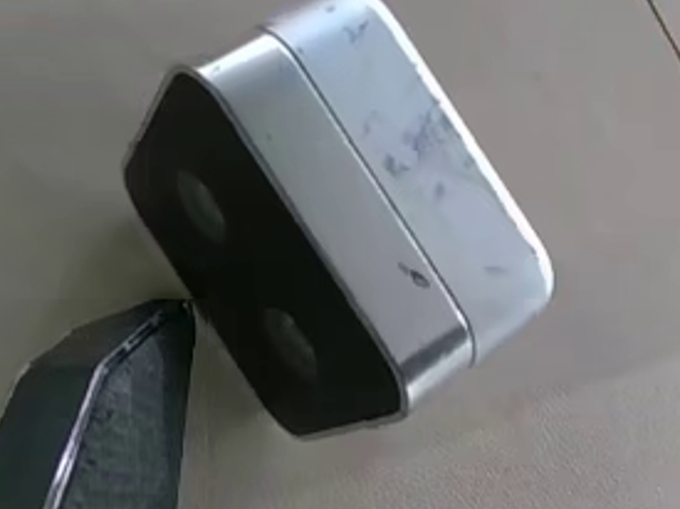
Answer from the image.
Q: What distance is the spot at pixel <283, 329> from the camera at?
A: ~105 mm
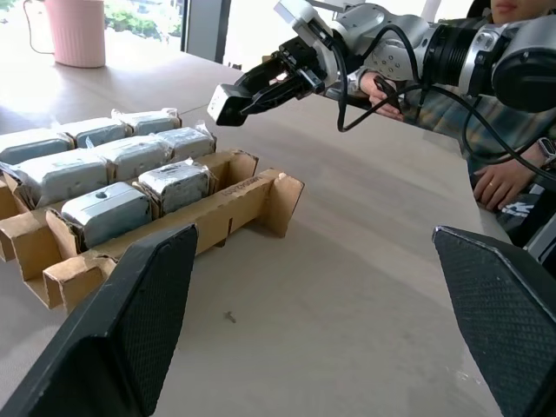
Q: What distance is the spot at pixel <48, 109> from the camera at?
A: ~370 mm
